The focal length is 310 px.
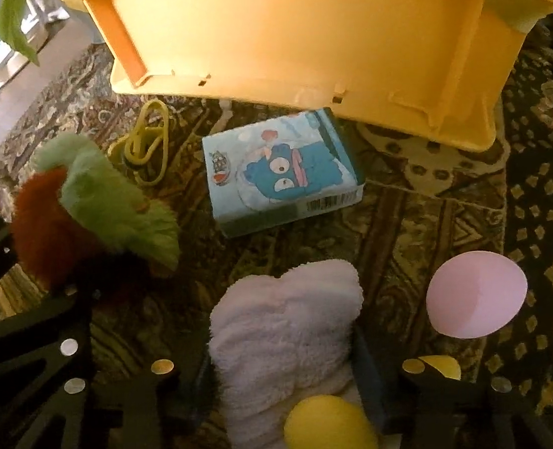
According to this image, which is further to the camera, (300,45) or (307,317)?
(300,45)

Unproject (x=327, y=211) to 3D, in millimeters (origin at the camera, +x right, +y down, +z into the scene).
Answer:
(26, -6, 152)

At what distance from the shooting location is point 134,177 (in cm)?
18.0

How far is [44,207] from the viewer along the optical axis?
0.096 meters

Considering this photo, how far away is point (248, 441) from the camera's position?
0.253ft

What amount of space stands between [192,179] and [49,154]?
8.6 cm

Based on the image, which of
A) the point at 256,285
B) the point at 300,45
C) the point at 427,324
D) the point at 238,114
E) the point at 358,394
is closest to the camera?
the point at 358,394

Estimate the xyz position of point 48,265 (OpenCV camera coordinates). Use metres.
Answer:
(-0.091, 0.016, 0.097)

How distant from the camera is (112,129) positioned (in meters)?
0.211

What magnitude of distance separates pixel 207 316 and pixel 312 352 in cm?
7.0

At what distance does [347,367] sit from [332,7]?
0.498ft

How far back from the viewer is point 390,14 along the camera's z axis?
110 mm

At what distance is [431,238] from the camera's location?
5.60 inches

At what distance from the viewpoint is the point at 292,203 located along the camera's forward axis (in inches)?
5.32

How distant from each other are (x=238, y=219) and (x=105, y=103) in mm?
195

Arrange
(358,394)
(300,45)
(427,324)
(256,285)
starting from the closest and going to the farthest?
1. (358,394)
2. (256,285)
3. (427,324)
4. (300,45)

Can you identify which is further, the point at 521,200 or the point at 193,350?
the point at 521,200

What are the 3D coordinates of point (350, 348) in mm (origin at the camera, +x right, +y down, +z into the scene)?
(24, 41, 93)

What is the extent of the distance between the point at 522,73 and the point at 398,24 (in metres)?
0.185

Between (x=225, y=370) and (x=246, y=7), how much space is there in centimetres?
16.5

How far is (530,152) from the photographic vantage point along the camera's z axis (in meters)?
0.153

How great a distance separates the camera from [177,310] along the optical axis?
14.4cm
